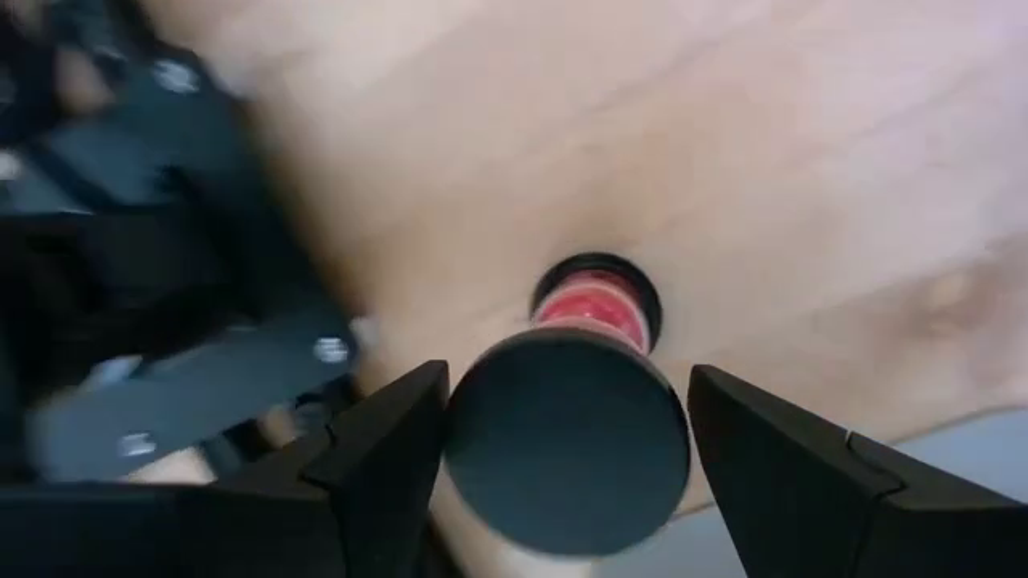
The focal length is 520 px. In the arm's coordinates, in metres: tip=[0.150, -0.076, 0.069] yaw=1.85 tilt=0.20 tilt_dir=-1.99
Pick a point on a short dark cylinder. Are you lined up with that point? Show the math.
Short dark cylinder: pixel (566, 434)
Spot straight below the gripper: (566, 385)
Gap right in the image ≈ 0.001 m
Gap up in the image ≈ -0.004 m
Image right, in the arm's axes = (cos(yaw), sin(yaw)) = (cos(1.85), sin(1.85)) = (-0.276, 0.961)
Image up, in the arm's axes = (-sin(yaw), cos(yaw)) = (-0.961, -0.276)
Move = gap right * image right + gap up * image up = 0.001 * (-0.276, 0.961) + (-0.004) * (-0.961, -0.276) = (0.004, 0.002) m
Target = tip + move = (0.150, -0.076) + (0.004, 0.002) = (0.154, -0.074) m
Distance to move = sqrt(0.004^2 + 0.002^2) = 0.004 m
Lined up (within 0.02 m)? 0.004 < 0.02, so yes
